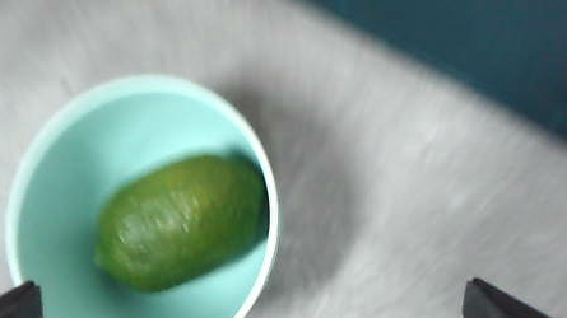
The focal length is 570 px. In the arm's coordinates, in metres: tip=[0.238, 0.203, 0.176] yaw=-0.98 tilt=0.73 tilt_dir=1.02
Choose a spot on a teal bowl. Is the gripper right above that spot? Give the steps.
Teal bowl: pixel (138, 124)
Going straight down, the gripper lands at: (365, 315)
Gap right in the image ≈ -0.097 m
Gap up in the image ≈ 0.085 m
Image right, in the arm's axes = (cos(yaw), sin(yaw)) = (cos(-0.98), sin(-0.98)) = (0.557, -0.830)
Image up, in the arm's axes = (-sin(yaw), cos(yaw)) = (0.830, 0.557)
Move = gap right × image right + gap up × image up = -0.097 × (0.557, -0.830) + 0.085 × (0.830, 0.557) = (0.017, 0.128) m
New position = tip + move = (0.238, 0.203) + (0.017, 0.128) = (0.255, 0.331) m
Length of the move = √(0.017² + 0.128²) = 0.129 m
Lined up (within 0.02 m)? 0.129 ≥ 0.02, so no
